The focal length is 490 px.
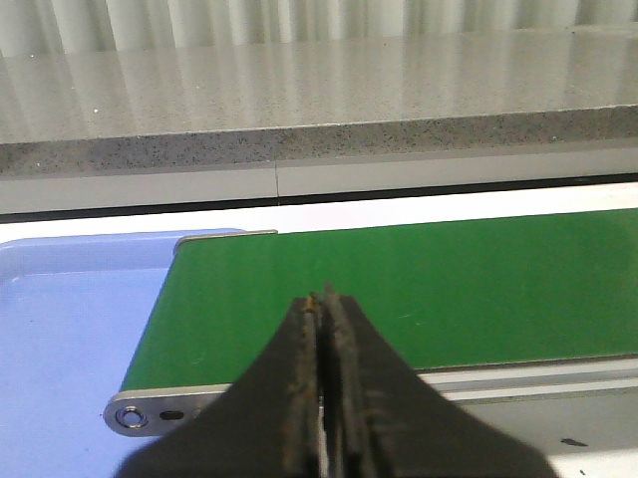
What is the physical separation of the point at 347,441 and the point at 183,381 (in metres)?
0.20

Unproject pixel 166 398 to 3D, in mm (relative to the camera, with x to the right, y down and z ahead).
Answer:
(-75, 89, 240)

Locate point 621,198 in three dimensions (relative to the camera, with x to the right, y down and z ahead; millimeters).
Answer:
(325, -20, 531)

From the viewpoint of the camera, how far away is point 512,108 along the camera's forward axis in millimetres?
539

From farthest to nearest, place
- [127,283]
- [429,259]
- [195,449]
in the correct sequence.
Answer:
[127,283] > [429,259] > [195,449]

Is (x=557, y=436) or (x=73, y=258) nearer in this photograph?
(x=557, y=436)

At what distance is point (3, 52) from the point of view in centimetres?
96.3

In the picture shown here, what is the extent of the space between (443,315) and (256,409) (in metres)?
0.23

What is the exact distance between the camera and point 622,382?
0.836 feet

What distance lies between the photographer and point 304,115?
0.56 metres

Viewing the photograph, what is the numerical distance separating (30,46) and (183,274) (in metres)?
0.87

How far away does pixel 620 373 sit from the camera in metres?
0.25

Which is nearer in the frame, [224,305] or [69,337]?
[224,305]

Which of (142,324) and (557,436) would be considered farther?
(142,324)

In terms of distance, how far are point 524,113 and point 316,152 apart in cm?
22.8

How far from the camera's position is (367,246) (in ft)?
1.16

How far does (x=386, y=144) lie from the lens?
1.759 ft

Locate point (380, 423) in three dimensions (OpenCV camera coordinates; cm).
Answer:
(0.8, 2.8, 6.5)

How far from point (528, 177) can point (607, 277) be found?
0.923 ft

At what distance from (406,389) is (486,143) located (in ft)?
1.68

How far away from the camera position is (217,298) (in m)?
0.31

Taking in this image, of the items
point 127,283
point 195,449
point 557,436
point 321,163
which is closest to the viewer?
point 195,449

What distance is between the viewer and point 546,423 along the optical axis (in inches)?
10.83
